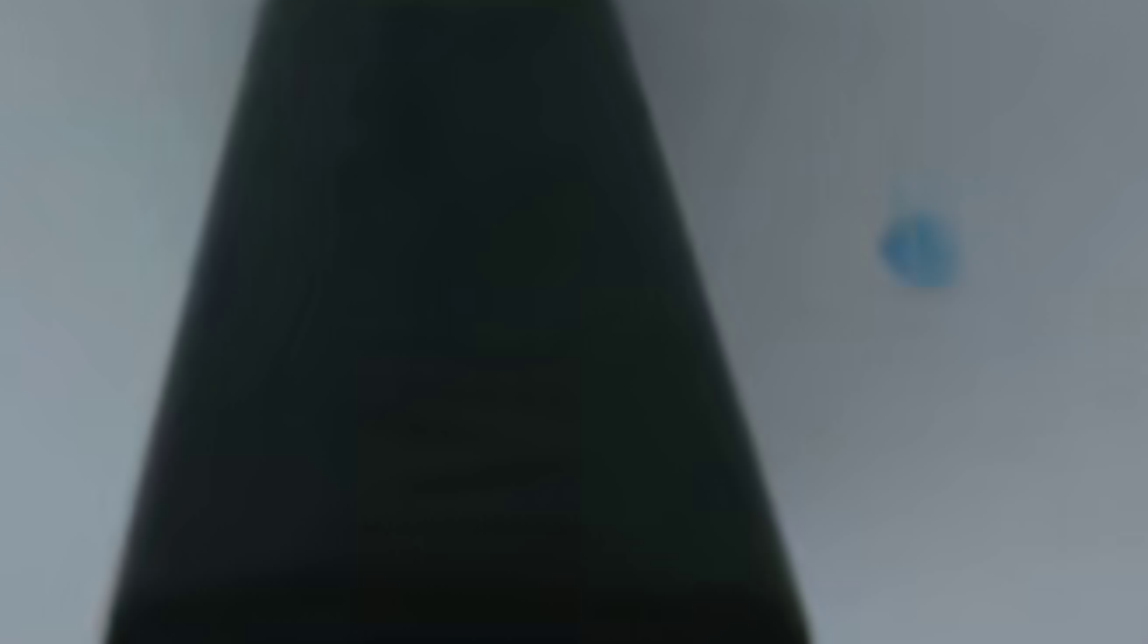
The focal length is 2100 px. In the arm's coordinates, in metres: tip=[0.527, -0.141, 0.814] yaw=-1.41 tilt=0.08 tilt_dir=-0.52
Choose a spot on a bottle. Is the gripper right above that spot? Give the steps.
Bottle: pixel (446, 362)
Where the gripper would land: (436, 562)
Offset right in the picture ≈ 0.001 m
Offset up in the picture ≈ 0.010 m
Picture right, in the arm's axes = (cos(yaw), sin(yaw)) = (cos(-1.41), sin(-1.41)) = (0.160, -0.987)
Picture up, in the arm's axes = (-sin(yaw), cos(yaw)) = (0.987, 0.160)
Move = offset right × picture right + offset up × picture up = 0.001 × (0.160, -0.987) + 0.010 × (0.987, 0.160) = (0.010, 0.001) m
Target = tip + move = (0.527, -0.141) + (0.010, 0.001) = (0.537, -0.140) m
Length of the move = √(0.010² + 0.001²) = 0.010 m
Lined up (within 0.02 m)? 0.010 < 0.02, so yes
